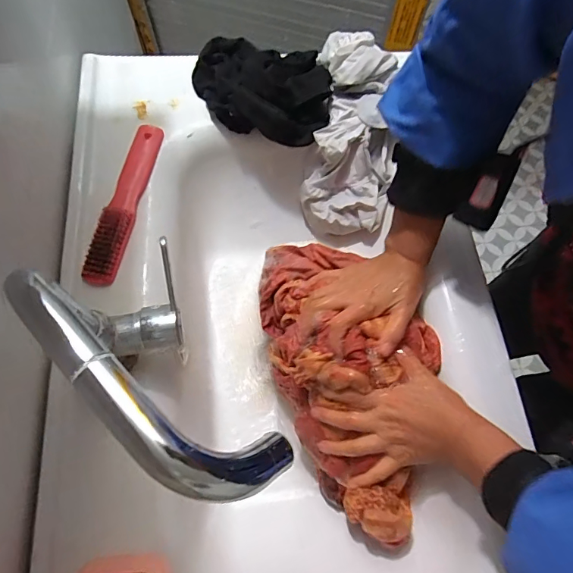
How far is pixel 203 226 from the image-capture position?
58.8 centimetres

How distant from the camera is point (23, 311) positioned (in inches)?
8.68

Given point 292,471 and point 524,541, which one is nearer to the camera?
point 524,541

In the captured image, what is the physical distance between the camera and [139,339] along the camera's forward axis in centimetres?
38.5

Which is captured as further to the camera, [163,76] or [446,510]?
[163,76]

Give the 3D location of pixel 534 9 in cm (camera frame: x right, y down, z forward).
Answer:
(14.8, -16.6, 25.5)

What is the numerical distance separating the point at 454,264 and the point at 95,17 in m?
0.663

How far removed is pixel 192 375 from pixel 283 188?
288 millimetres

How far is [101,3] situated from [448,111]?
60.0 centimetres

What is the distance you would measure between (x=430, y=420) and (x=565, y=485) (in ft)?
0.424

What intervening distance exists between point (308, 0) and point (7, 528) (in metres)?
0.883

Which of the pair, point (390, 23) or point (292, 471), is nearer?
point (292, 471)

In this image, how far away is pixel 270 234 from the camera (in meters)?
0.622

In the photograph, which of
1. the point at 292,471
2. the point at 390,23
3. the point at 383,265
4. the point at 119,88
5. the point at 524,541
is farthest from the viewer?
the point at 390,23

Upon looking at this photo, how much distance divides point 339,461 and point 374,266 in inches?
8.27

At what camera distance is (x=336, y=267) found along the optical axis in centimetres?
50.9

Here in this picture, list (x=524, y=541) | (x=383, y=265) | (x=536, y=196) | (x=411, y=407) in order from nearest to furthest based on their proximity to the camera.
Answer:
(x=524, y=541) < (x=411, y=407) < (x=383, y=265) < (x=536, y=196)

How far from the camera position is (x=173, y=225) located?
540 mm

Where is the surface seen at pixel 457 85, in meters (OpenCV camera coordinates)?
(0.139, -0.163, 0.346)

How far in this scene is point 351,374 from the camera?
0.426m

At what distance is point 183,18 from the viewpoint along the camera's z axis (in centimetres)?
87.6

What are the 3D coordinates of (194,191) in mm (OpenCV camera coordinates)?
(-123, -127, 567)

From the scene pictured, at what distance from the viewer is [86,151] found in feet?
1.650
